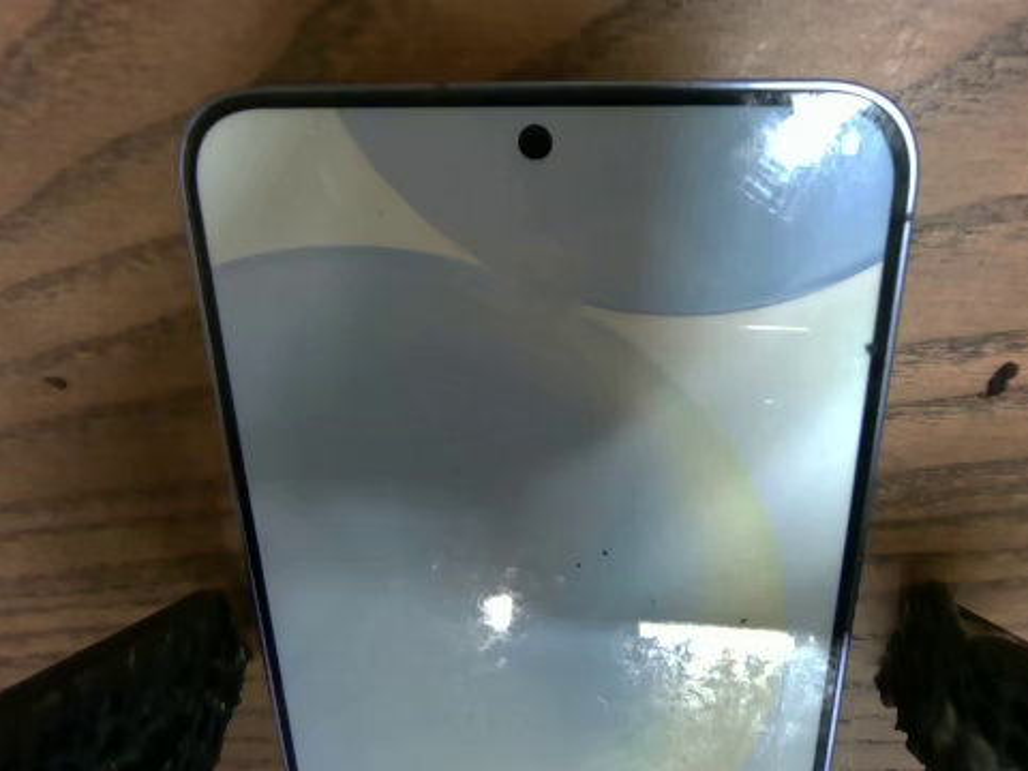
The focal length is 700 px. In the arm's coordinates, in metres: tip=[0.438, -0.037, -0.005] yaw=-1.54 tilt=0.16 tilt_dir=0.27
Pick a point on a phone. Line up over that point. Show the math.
Phone: at (553, 281)
Where the gripper would land: (575, 632)
Gap right in the image ≈ -0.002 m
Gap up in the image ≈ 0.049 m
Image right, in the arm's axes = (cos(yaw), sin(yaw)) = (cos(-1.54), sin(-1.54)) = (0.031, -1.000)
Image up, in the arm's axes = (-sin(yaw), cos(yaw)) = (1.000, 0.031)
Move = gap right × image right + gap up × image up = -0.002 × (0.031, -1.000) + 0.049 × (1.000, 0.031) = (0.049, 0.004) m
Goal = tip + move = (0.438, -0.037) + (0.049, 0.004) = (0.487, -0.033) m
Length of the move = √(0.049² + 0.004²) = 0.049 m
Lined up before moving (within 0.02 m)? 0.049 ≥ 0.02, so no
